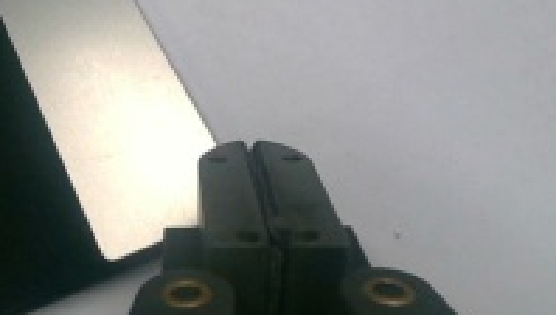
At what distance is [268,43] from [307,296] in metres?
0.075

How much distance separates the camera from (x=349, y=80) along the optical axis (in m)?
0.137

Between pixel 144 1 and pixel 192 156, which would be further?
pixel 144 1

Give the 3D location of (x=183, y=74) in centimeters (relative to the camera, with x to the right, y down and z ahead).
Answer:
(-2.1, -1.8, 13.0)

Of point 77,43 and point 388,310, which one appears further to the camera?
point 77,43

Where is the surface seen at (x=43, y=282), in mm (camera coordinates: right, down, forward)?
(-39, 21, 98)

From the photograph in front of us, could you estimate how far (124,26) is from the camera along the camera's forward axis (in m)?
0.129

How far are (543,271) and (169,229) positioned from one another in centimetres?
7.1

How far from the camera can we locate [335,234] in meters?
0.078

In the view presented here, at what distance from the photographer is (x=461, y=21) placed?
0.153 meters

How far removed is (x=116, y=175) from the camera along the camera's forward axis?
11.0 cm

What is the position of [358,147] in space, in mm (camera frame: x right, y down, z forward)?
(16, -2, 129)

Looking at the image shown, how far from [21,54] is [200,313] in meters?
0.079

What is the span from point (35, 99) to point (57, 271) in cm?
3.6

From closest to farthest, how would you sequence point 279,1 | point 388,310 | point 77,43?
point 388,310 < point 77,43 < point 279,1

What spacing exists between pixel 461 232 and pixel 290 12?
0.203 feet

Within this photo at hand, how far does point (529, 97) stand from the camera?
0.144 meters

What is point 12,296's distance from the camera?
96 millimetres

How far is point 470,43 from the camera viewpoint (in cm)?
14.9

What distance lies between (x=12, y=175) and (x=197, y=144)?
0.035 metres

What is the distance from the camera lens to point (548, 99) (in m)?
0.145

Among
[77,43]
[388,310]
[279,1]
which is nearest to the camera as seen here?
[388,310]

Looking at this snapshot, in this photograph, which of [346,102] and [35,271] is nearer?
[35,271]
